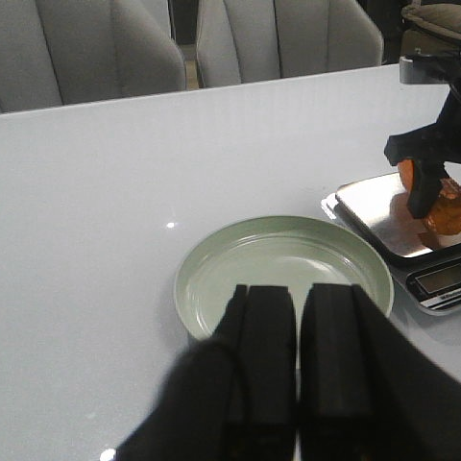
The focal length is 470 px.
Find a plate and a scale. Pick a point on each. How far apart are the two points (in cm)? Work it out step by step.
Plate: pixel (293, 252), depth ≈ 49.5 cm
Scale: pixel (447, 271), depth ≈ 45.4 cm
Difference in the image plane ≈ 14.9 cm
Depth difference = 49.5 − 45.4 = 4.1 cm
Straight-line distance = √(difference in the image plane² + depth difference²) = √(14.9² + 4.1²) = 15.5 cm
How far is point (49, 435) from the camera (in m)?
0.337
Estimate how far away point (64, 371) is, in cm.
38.0
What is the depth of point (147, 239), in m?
0.519
